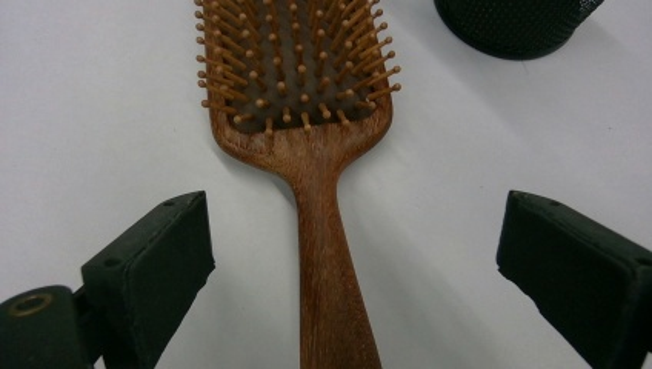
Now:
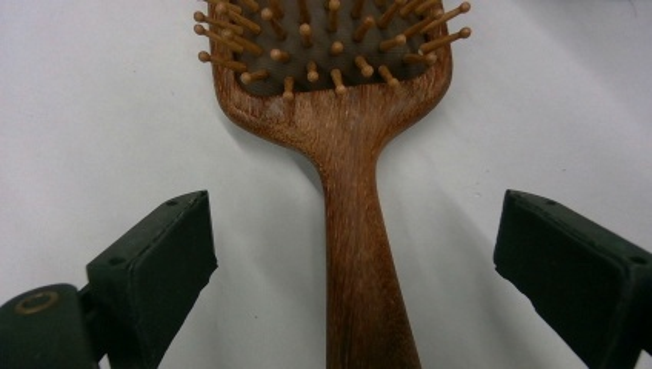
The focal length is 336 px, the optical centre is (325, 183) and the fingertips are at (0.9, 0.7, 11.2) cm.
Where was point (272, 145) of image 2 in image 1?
[256, 170]
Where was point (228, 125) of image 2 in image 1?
[220, 155]
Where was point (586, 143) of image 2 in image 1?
[497, 167]
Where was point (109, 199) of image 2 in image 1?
[120, 215]
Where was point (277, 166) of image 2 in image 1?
[259, 187]
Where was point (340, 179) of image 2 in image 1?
[309, 194]
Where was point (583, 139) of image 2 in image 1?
[495, 163]
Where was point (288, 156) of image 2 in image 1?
[268, 178]
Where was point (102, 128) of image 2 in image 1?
[115, 158]
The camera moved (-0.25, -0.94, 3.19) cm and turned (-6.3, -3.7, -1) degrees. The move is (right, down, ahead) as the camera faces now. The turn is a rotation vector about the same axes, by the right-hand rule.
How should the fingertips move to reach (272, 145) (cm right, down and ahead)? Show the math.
Match in image 1: (256, 170)
Lens distortion: small
With the camera's turn undone = (256, 170) rotated by (6.3, 3.7, 1) degrees = (278, 132)
Disparity in y = 132 − 145 = -13 px
Pixels from centre = 132 − 183 = -51 px
Depth = (focal length × move down − pixels from centre × move ahead) / disparity = (336 × (-0.94) − (-51) × 3.19) / (-13) = (-315.84 − (-162.69)) / (-13) = -153.15 / (-13) = 11.8 cm
Right of the camera = (x − centre x) × depth / focal length = (272 − 325) × 11.8 / 336 = -1.9 cm
Down from the camera = (y − centre y) × depth / focal length = (145 − 183) × 11.8 / 336 = -1.3 cm
Offset = (right, down, depth) − fingertips = (-1.9, -1.3, 11.8) − (0.9, 0.7, 11.2) = (-2.8, -2.0, 0.6) cm
Between the fingers? maybe
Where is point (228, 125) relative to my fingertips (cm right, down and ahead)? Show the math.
Match in image 1: (220, 155)
Lens distortion: small
With the camera's turn undone = (220, 155) rotated by (6.3, 3.7, 1) degrees = (243, 116)
Disparity in x = 243 − 228 = 15 px
Pixels from centre = 243 − 325 = -82 px
Depth = (focal length × move right − pixels from centre × move ahead) / disparity = (336 × (-0.25) − (-82) × 3.19) / 15 = (-84 − (-261.58)) / 15 = 177.58 / 15 = 11.8 cm
Right of the camera = (x − centre x) × depth / focal length = (228 − 325) × 11.8 / 336 = -3.4 cm
Down from the camera = (y − centre y) × depth / focal length = (125 − 183) × 11.8 / 336 = -2.0 cm
Offset = (right, down, depth) − fingertips = (-3.4, -2.0, 11.8) − (0.9, 0.7, 11.2) = (-4.3, -2.7, 0.6) cm
Between the fingers? no
